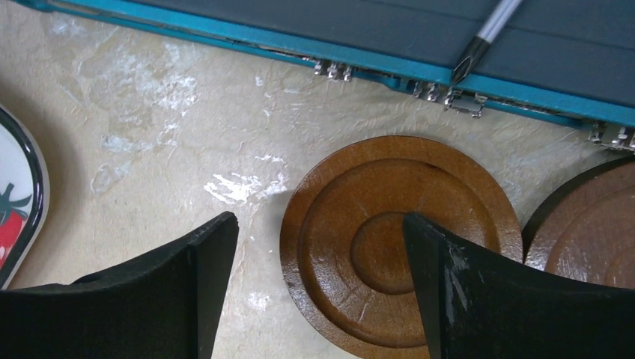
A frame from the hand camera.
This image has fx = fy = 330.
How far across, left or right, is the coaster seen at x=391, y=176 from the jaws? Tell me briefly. Looks like 3.3 cm to the right.
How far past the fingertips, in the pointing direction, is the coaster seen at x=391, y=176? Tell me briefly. It's 1.5 cm.
